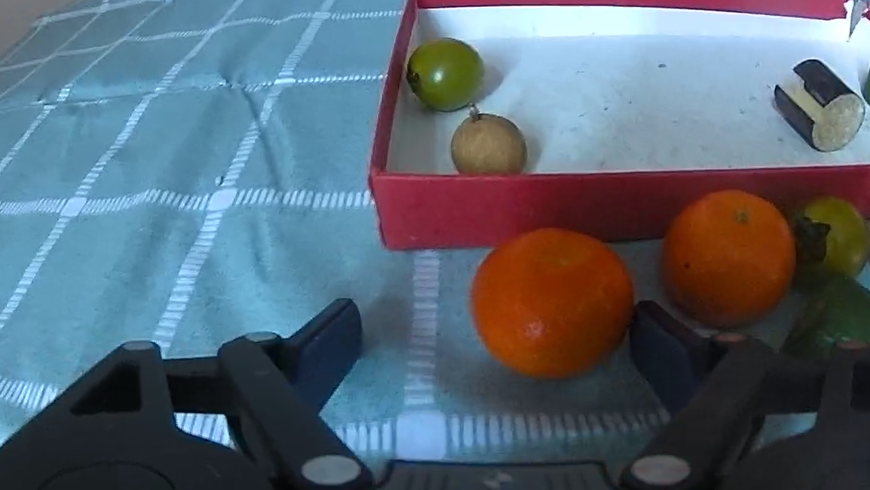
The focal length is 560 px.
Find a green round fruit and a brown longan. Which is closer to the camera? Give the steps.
Green round fruit: at (446, 74), depth ≈ 24.9 cm
Brown longan: at (490, 146), depth ≈ 20.5 cm
Depths: 20.5 < 24.9
Answer: brown longan
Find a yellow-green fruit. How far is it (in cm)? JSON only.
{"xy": [837, 235], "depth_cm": 15.8}
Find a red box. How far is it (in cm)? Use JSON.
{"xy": [650, 200], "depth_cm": 18.1}
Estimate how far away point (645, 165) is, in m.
0.23
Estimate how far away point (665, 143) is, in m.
0.24
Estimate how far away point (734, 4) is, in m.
0.33
